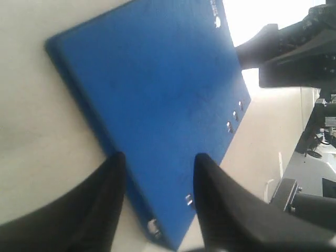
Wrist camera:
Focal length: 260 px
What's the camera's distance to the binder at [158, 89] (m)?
0.168 m.
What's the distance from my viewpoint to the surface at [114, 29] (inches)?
5.6 in.
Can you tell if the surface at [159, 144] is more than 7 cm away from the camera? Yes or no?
Yes.
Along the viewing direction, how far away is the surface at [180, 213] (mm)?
182 mm.
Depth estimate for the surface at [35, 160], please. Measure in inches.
4.6 in.
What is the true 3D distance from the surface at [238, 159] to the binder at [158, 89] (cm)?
19.6 cm.
